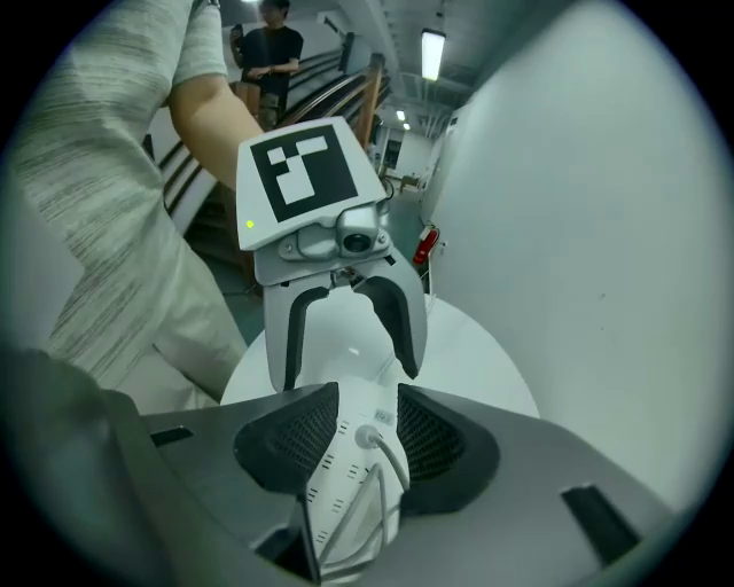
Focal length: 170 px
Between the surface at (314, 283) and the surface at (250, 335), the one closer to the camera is the surface at (314, 283).
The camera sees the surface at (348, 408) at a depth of 19.6cm.
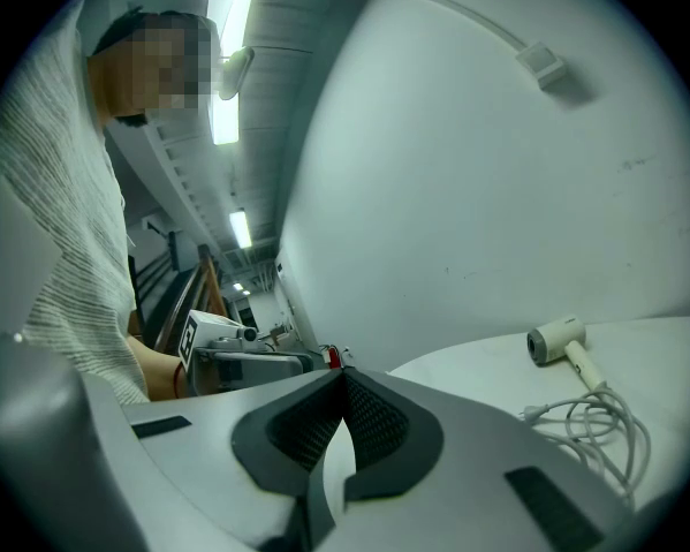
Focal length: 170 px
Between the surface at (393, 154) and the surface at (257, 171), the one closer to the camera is the surface at (393, 154).
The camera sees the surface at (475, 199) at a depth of 39.7cm.
